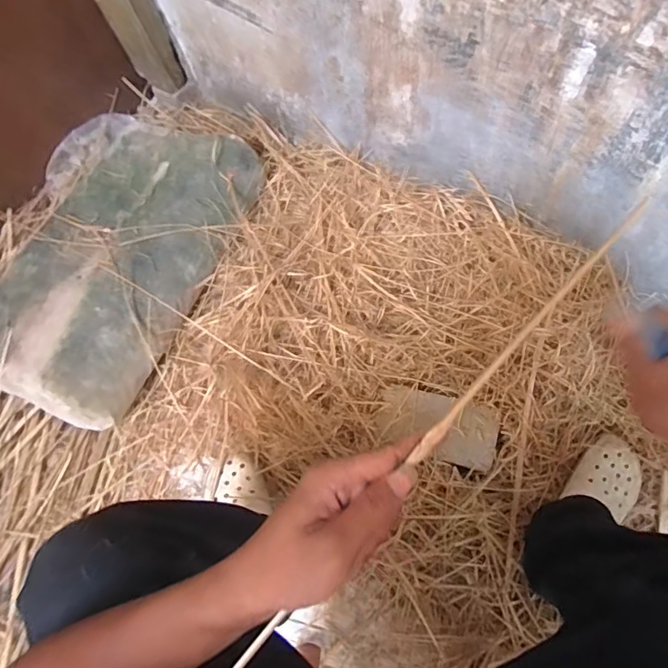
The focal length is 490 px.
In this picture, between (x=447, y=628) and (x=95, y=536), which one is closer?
(x=95, y=536)

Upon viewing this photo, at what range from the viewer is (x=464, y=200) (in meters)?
0.85

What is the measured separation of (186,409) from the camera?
92.9cm

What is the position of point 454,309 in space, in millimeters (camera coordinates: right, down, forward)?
(219, -44, 841)

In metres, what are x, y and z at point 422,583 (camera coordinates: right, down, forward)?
(0.148, 0.403, 0.771)

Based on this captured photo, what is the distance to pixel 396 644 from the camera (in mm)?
770

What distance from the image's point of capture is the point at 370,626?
79.3 centimetres

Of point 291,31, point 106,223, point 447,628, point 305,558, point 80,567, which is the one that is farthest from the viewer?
point 106,223

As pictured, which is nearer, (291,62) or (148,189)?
(291,62)

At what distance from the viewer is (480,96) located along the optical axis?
688 mm

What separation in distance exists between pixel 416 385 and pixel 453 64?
512 millimetres

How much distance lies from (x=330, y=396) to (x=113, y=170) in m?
0.66

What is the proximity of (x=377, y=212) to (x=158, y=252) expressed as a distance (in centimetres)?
40.8

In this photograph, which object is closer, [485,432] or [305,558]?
[305,558]

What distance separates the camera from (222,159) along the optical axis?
99.2 cm

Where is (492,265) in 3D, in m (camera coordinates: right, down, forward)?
(0.287, -0.123, 0.839)

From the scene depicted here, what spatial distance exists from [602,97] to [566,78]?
5.2 cm

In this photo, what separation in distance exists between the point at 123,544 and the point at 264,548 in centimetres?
19.7

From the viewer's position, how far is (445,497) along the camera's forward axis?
79.4cm

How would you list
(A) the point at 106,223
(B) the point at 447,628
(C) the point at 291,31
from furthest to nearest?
(A) the point at 106,223
(C) the point at 291,31
(B) the point at 447,628

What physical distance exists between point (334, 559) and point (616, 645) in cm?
34.1

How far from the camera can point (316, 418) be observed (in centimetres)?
84.1

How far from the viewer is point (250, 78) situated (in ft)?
3.43
